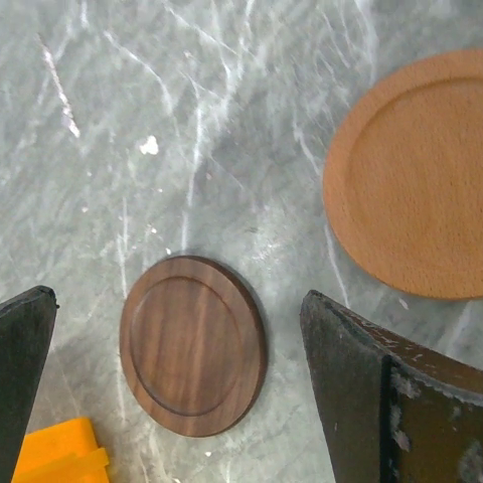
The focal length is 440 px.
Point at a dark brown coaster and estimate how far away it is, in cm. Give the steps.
Pixel: (193, 345)
Endpoints: (194, 256), (194, 437)
Size in pixels = 437 - 256 = 181 px
Real size ~ 8.9 cm
Depth = focal length * real size / size in pixels = 440 * 8.9 / 181 = 21.6 cm
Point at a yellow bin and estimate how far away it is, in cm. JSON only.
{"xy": [65, 457], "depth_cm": 23.1}
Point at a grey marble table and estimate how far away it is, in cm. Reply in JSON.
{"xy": [68, 151], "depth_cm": 29.1}
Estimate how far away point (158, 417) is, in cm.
22.6
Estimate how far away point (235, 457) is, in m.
0.206
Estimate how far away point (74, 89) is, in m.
0.291
